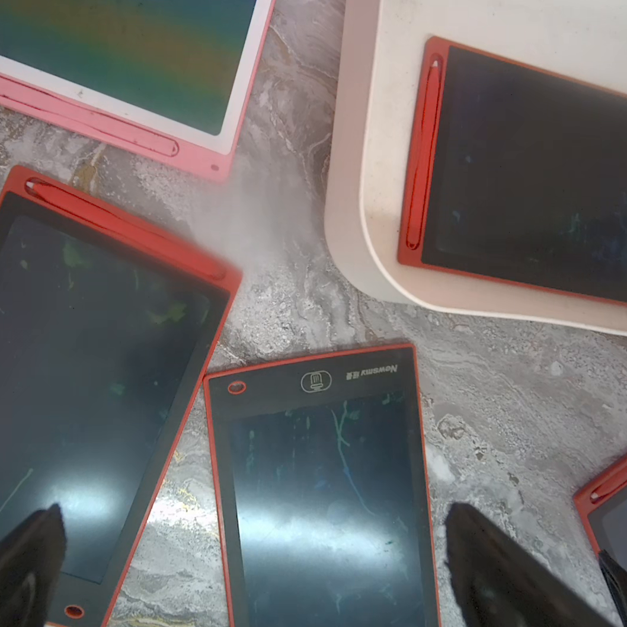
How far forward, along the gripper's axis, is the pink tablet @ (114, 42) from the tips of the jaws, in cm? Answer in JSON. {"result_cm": 21.1}
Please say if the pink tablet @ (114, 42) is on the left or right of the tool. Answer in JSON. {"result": "left"}
